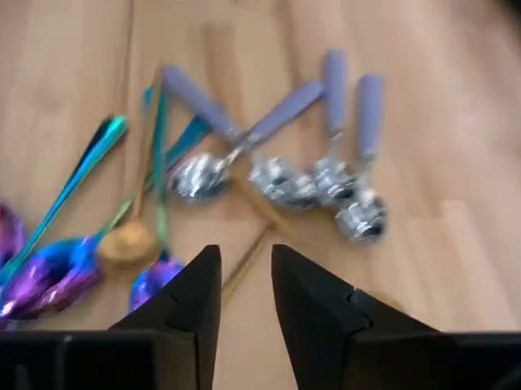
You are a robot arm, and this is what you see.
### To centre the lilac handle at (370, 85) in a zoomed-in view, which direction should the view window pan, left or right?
Right.

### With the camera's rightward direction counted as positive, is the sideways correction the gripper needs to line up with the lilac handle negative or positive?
Positive.

